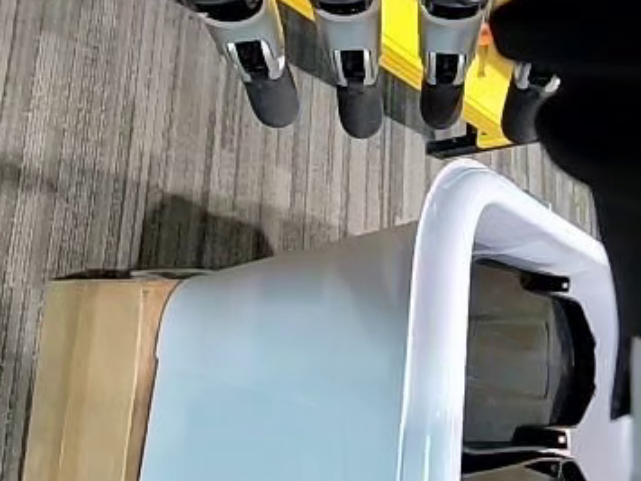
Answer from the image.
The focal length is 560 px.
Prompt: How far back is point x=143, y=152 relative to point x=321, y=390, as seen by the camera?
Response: 13.9 in

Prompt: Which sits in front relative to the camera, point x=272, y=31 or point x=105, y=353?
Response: point x=272, y=31

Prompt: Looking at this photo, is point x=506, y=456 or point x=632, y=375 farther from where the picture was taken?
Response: point x=506, y=456

